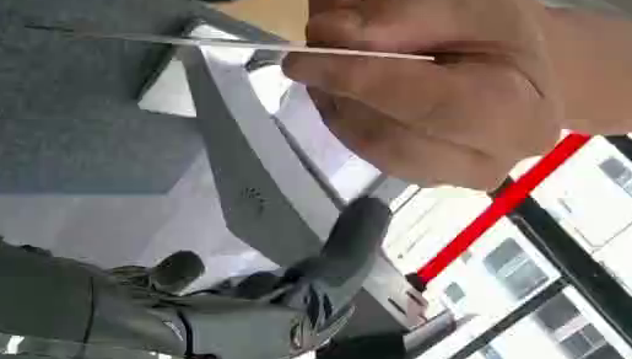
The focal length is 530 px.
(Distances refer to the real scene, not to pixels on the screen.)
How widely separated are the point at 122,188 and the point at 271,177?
780 millimetres

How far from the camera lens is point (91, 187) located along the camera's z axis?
173.5 centimetres

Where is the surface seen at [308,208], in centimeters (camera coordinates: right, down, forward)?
(-2.3, 7.2, 134.6)

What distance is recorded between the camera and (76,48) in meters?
1.291

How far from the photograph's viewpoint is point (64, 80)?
1.338 metres

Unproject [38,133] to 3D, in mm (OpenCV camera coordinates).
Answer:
(-778, -128, 1410)

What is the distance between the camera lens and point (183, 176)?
205.2 cm

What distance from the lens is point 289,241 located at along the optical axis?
130.6 centimetres

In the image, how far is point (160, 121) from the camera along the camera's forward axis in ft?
5.620

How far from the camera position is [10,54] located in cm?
117.7

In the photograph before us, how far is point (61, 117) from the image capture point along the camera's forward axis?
4.656 ft

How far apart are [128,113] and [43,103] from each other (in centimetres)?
28.8

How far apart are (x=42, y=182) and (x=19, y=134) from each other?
0.238 m

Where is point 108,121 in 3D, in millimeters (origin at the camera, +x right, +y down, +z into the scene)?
(-631, -177, 1552)

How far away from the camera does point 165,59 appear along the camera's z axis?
1.519 metres

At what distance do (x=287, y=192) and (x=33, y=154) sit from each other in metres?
0.757

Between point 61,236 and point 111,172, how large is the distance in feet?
1.067
